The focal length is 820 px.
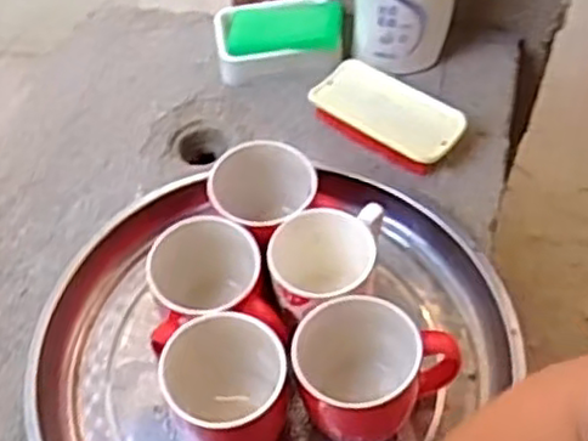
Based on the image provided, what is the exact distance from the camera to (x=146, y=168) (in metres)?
0.745

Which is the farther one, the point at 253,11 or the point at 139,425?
the point at 253,11

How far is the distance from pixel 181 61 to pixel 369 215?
317 mm

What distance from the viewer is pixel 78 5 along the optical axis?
1847 millimetres

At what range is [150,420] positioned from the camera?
59.4 centimetres

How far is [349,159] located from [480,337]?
221mm

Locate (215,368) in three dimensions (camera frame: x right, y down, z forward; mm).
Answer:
(-57, 105, 590)

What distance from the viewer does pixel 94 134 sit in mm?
765

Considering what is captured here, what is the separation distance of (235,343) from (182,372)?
4.2 cm

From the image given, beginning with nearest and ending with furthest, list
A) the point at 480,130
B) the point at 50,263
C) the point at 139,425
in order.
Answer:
the point at 139,425 < the point at 50,263 < the point at 480,130

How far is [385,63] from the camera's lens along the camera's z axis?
0.785 meters

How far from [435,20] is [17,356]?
1.517 ft

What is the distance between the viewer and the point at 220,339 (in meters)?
0.596

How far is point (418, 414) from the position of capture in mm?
595

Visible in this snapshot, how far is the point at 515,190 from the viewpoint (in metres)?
1.534

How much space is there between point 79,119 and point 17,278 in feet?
0.598

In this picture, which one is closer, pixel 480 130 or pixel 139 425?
pixel 139 425

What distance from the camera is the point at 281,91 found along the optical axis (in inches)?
31.49

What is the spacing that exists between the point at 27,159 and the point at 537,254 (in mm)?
1008

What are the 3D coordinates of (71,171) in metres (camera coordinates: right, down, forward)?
(-0.204, -0.045, 0.740)

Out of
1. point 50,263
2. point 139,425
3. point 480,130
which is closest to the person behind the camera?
point 139,425

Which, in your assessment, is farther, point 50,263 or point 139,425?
point 50,263

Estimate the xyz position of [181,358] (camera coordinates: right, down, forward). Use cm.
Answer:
(-8.1, 9.8, 59.1)
